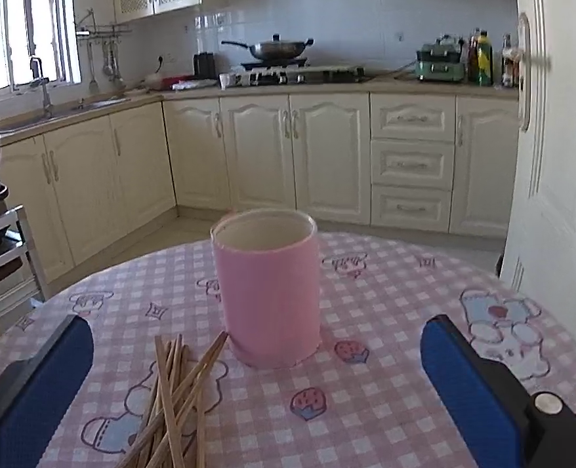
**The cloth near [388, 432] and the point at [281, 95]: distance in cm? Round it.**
186

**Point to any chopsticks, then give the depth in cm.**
[164, 465], 22 cm

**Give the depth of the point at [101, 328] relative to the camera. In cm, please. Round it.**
37

